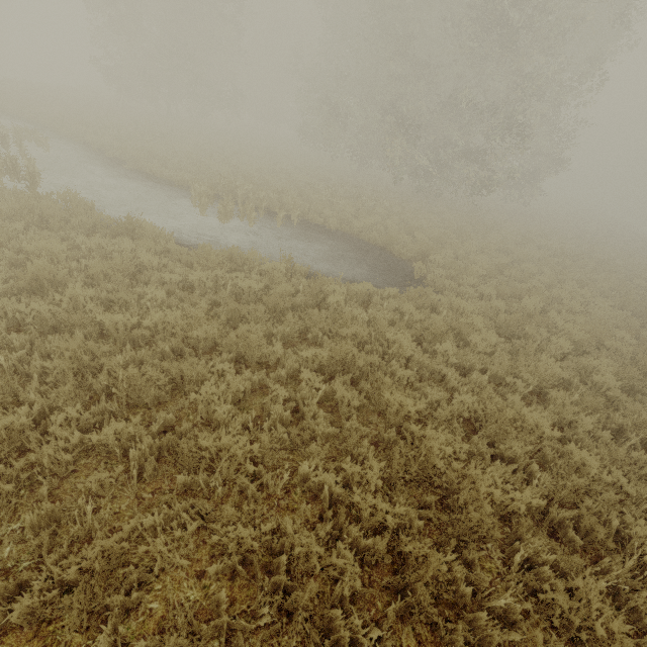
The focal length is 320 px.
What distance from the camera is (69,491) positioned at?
10.8ft

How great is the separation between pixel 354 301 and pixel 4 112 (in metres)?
25.7

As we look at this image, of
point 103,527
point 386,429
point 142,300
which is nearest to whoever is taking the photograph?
point 103,527

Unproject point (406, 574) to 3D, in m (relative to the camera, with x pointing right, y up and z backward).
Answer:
(0.83, -2.51, -3.23)

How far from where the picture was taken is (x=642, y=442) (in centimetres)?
593

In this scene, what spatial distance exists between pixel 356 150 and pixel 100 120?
678 inches

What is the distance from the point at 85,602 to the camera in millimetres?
2545

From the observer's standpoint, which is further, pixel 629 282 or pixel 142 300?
pixel 629 282

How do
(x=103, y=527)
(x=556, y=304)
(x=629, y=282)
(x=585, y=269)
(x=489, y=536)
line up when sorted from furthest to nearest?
(x=585, y=269) → (x=629, y=282) → (x=556, y=304) → (x=489, y=536) → (x=103, y=527)

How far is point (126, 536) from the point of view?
292 cm

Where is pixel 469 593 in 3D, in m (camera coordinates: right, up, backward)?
(1.43, -2.65, -3.17)

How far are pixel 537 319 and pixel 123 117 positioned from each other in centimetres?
3079

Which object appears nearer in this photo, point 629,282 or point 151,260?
point 151,260

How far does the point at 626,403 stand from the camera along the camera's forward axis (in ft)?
21.4

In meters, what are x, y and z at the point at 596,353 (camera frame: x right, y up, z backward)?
(7.08, -0.77, -8.38)

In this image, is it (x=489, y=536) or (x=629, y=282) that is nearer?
(x=489, y=536)

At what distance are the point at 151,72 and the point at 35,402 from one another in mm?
33927

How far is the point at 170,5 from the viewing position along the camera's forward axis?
85.0ft

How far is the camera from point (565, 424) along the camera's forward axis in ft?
19.4

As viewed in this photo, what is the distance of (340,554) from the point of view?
3322 mm

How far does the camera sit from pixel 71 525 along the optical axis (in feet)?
10.5

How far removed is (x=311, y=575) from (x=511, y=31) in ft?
67.3
